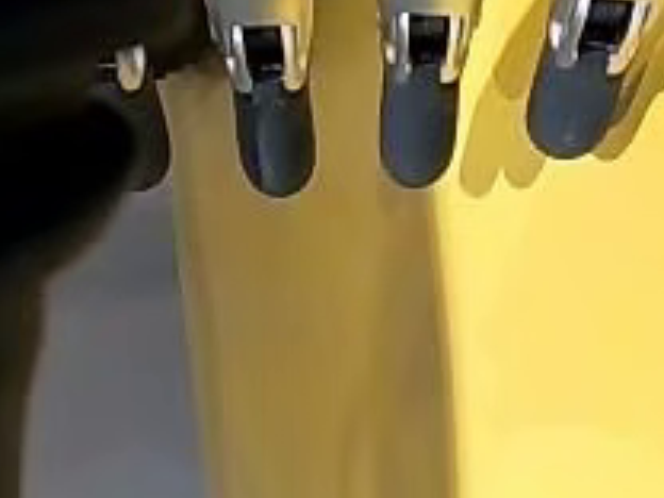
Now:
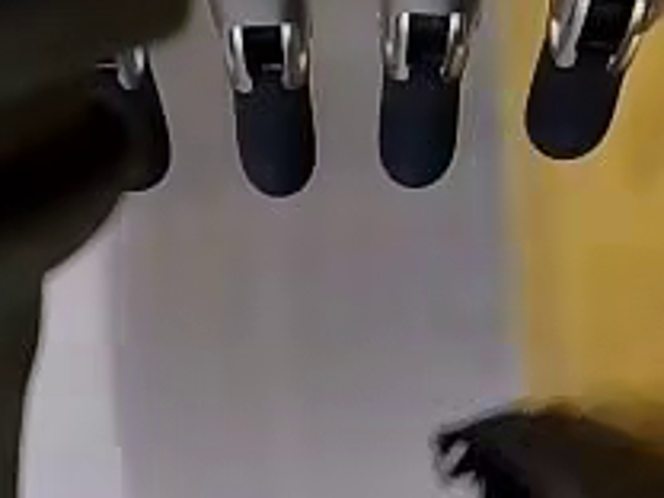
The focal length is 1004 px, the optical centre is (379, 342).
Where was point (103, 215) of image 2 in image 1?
on the gripper
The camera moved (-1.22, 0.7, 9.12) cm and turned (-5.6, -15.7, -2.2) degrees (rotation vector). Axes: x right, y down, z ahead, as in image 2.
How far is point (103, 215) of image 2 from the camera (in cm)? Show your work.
Match in image 1: it moves with the camera, so can't triangulate
Estimated depth ≈ 6.5 cm
